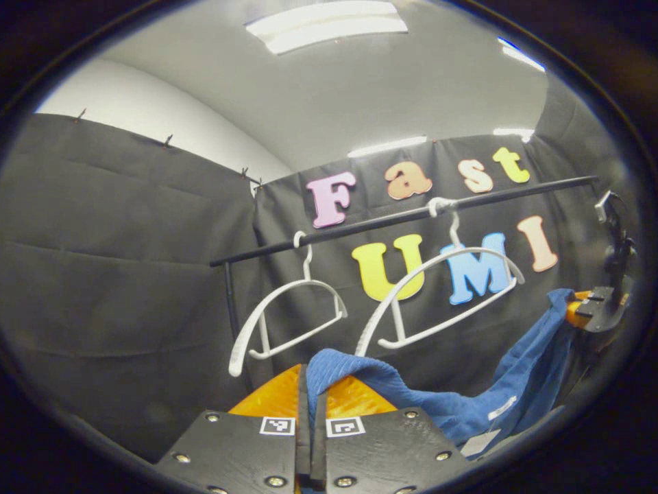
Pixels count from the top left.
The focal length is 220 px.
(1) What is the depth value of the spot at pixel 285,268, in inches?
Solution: Maybe 43.5 inches.
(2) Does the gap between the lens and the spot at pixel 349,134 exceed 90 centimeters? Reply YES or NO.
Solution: YES
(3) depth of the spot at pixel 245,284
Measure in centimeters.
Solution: Somewhere near 105.3 centimeters.
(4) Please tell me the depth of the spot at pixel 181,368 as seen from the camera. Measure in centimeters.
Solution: About 59.8 centimeters.
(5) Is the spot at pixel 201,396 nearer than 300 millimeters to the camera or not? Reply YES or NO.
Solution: NO
